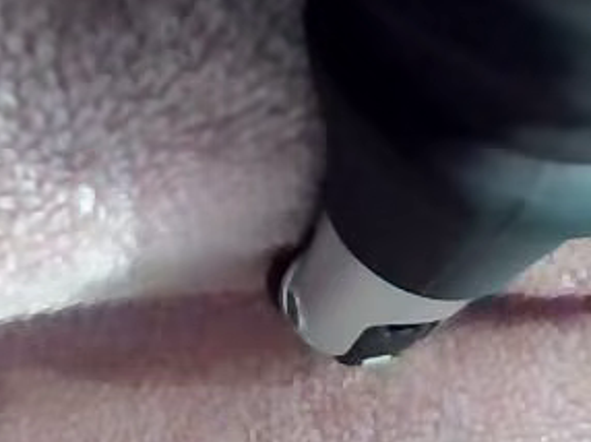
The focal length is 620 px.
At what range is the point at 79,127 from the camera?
0.280 ft

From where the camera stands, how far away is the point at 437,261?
80mm

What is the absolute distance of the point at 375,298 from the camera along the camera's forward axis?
88mm

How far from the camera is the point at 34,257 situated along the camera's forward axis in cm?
9.2

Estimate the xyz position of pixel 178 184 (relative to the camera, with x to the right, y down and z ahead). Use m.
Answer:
(-0.017, -0.005, 0.091)

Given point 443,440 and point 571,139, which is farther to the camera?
point 443,440

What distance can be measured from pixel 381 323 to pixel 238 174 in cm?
3.0

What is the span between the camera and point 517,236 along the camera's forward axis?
7.7 cm

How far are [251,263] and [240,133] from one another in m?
0.021

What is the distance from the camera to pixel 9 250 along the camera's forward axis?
9.2 centimetres

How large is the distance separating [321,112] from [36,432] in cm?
7.0

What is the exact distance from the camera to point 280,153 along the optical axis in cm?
9.0

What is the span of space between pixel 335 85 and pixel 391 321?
0.115 ft

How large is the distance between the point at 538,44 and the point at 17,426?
0.324ft

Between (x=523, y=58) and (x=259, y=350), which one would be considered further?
(x=259, y=350)

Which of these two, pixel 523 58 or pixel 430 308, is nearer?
pixel 523 58

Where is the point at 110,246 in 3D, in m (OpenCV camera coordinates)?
(-0.027, 0.004, 0.094)

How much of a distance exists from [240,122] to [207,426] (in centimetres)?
5.0

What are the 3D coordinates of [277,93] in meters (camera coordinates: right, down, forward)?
(-0.002, -0.018, 0.087)

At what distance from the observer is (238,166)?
9.1 cm

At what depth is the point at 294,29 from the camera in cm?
8.4
